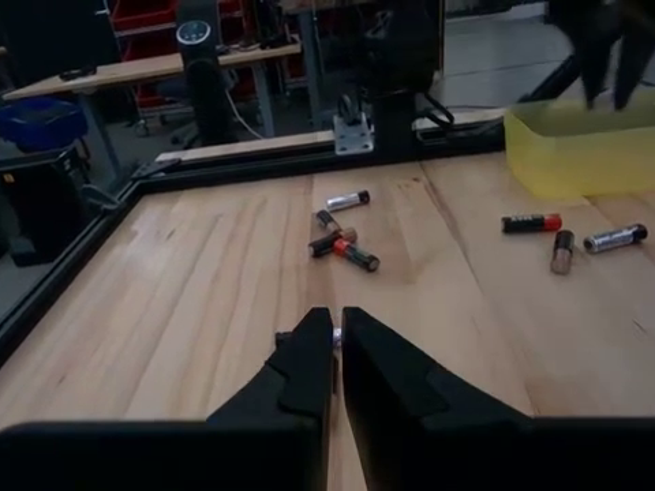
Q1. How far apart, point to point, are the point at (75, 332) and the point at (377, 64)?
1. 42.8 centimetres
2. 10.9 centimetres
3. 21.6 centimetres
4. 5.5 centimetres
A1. 1. 42.8 centimetres

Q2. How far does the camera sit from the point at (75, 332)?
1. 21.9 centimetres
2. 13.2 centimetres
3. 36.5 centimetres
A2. 3. 36.5 centimetres

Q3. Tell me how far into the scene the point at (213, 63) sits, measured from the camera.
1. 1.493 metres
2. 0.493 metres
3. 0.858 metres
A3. 1. 1.493 metres

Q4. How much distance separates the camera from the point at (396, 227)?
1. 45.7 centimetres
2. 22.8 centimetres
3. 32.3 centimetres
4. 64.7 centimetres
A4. 1. 45.7 centimetres

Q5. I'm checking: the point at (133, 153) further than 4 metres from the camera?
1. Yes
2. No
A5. 2. No

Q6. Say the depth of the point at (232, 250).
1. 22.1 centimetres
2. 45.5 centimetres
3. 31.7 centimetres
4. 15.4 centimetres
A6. 2. 45.5 centimetres

